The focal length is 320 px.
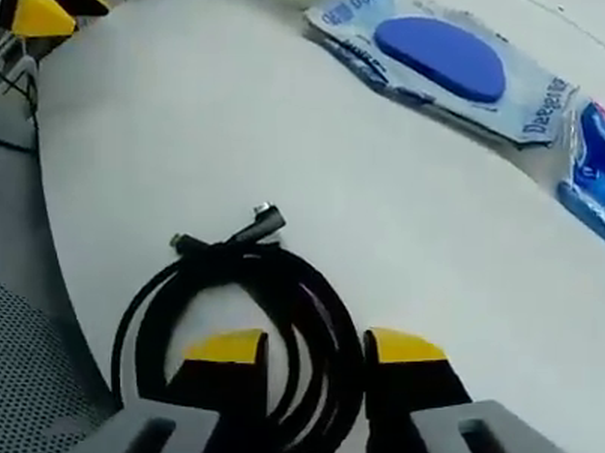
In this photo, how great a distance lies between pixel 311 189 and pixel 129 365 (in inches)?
5.23

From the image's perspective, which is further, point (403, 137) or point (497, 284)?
point (403, 137)

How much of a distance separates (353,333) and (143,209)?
13.5 centimetres

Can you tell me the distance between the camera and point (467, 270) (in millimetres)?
137

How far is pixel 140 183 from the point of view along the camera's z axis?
0.18m

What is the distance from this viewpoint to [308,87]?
20.1 cm

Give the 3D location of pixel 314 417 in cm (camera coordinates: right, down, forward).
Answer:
(0.5, 8.0, 11.5)

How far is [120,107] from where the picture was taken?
0.22 m

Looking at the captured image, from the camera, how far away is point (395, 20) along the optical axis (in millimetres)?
212

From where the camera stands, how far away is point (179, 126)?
199mm

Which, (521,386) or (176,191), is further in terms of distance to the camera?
(176,191)

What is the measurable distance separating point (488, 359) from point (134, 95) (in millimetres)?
302

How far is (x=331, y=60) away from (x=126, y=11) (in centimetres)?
35.3

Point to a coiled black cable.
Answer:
(328, 338)

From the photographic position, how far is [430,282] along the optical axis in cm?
13.7

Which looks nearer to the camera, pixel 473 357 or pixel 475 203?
pixel 473 357

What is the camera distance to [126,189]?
180 millimetres

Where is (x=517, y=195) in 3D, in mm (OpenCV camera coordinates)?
(120, -14, 149)

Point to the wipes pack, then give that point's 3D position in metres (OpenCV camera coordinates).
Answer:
(445, 57), at (0.103, -0.118, 0.188)
